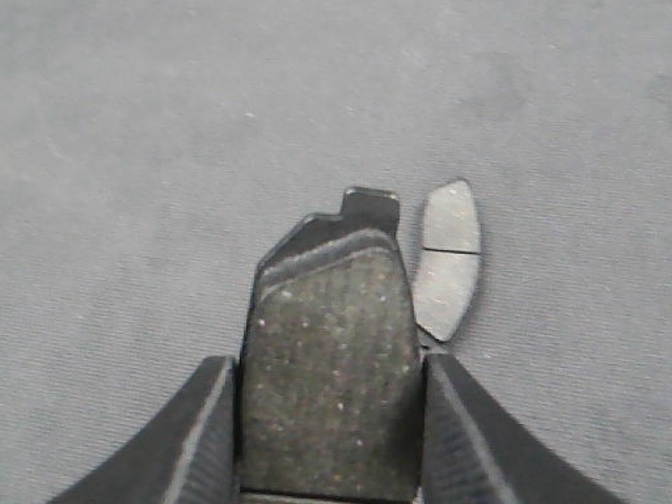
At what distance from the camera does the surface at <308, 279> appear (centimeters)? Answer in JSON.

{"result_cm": 11.7}

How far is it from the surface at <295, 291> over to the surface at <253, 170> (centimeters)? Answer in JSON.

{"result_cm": 32.7}

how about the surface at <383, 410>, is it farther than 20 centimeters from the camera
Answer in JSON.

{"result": false}

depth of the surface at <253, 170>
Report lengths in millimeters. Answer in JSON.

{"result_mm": 434}

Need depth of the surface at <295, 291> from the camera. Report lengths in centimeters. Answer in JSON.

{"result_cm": 11.7}

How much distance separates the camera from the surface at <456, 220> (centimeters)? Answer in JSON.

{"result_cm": 38.6}

